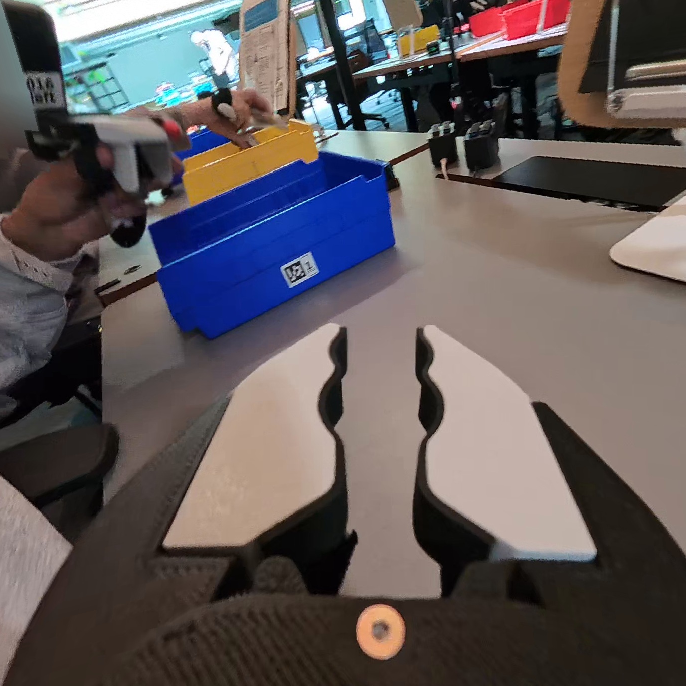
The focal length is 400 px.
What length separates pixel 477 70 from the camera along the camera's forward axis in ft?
7.016

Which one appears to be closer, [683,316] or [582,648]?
[582,648]

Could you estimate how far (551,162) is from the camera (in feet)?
1.927

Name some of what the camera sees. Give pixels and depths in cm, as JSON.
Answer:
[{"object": "yellow bin", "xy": [246, 163], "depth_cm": 84.7}, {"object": "cube", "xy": [171, 126], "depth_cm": 37.7}]

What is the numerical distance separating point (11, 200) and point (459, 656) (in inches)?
43.80

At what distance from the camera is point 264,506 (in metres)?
0.071

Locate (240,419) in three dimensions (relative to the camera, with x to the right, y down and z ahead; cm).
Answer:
(-2.1, 1.7, 9.1)

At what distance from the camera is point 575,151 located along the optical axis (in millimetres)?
592

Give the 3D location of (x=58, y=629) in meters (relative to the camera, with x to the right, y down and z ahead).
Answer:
(-0.037, 0.038, 0.057)

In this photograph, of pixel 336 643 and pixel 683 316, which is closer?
pixel 336 643

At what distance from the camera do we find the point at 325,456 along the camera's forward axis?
0.080 metres

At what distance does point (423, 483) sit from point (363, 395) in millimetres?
265

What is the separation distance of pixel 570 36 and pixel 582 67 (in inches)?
1.23

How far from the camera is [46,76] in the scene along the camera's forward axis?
16.18 inches

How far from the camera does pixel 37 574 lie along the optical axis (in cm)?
29.6

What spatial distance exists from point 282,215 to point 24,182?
0.747m

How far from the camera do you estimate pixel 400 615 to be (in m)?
0.051
